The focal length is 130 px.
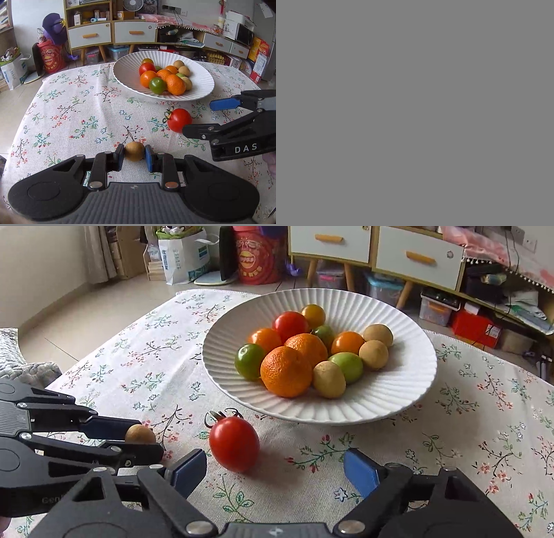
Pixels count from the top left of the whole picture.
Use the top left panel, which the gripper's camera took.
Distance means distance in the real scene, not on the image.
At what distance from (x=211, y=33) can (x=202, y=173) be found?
1.47 metres

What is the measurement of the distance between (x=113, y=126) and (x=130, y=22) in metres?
1.01

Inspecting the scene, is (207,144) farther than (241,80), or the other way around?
(241,80)

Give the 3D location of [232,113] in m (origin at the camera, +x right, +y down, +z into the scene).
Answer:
(0.208, -0.009, 0.214)

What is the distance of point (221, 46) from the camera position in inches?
41.01

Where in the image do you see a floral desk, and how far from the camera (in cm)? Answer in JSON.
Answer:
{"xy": [72, 110], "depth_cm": 21.2}

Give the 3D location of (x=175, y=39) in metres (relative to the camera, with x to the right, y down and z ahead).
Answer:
(0.384, -0.724, 0.982)

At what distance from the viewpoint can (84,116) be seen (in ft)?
0.67

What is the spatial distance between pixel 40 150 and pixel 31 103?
151 millimetres

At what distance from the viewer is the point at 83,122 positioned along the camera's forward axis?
0.20m

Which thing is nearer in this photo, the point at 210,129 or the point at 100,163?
the point at 100,163

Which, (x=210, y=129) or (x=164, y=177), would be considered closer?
(x=164, y=177)

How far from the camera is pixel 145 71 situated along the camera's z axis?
0.21 meters

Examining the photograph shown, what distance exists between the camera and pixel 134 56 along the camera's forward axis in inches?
11.23

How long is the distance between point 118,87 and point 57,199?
23.7cm

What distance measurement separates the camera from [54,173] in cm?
6.0

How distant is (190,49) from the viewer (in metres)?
1.09

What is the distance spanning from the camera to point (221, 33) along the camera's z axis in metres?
1.06
